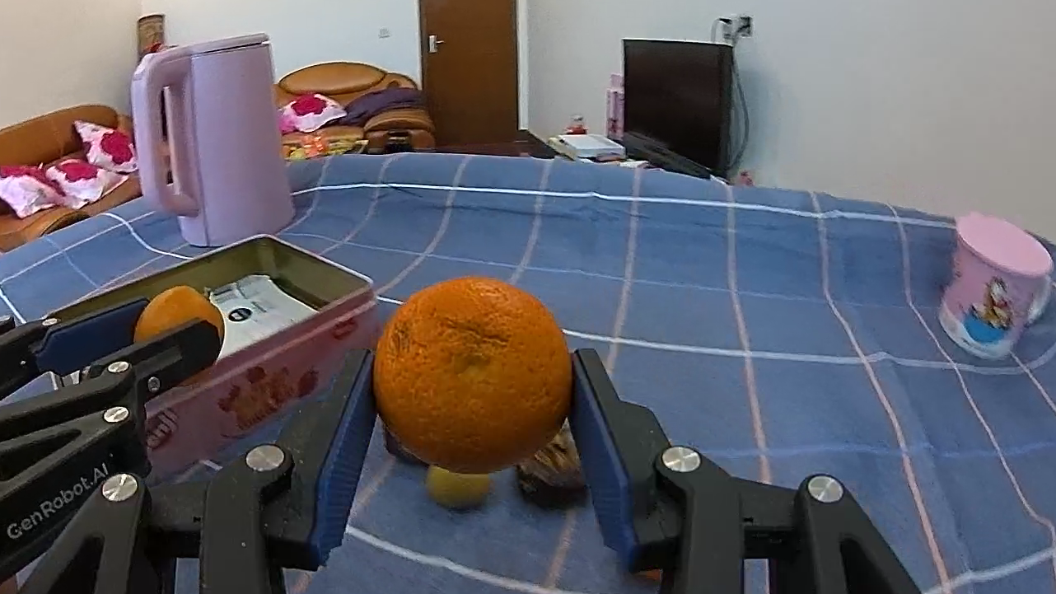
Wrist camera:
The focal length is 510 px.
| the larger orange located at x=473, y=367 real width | 4.3 centimeters |
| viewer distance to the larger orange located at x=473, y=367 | 9.9 centimeters |
